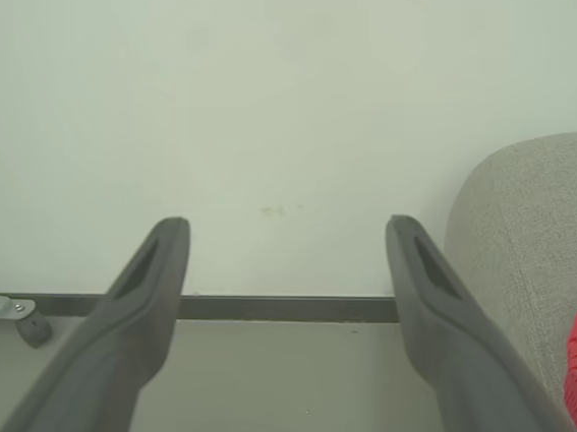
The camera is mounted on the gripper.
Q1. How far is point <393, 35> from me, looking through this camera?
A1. I'd say 527 mm.

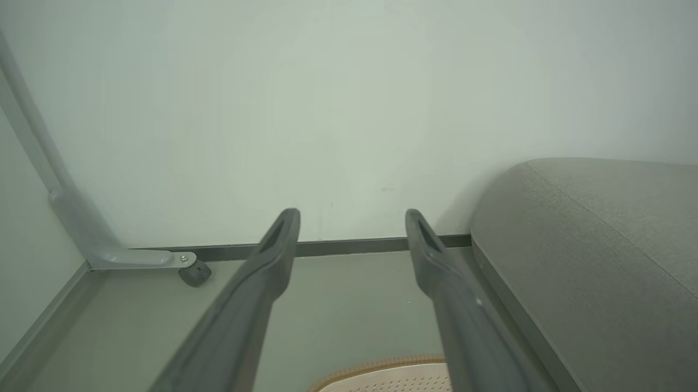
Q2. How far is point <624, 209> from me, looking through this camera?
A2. I'd say 404 mm.

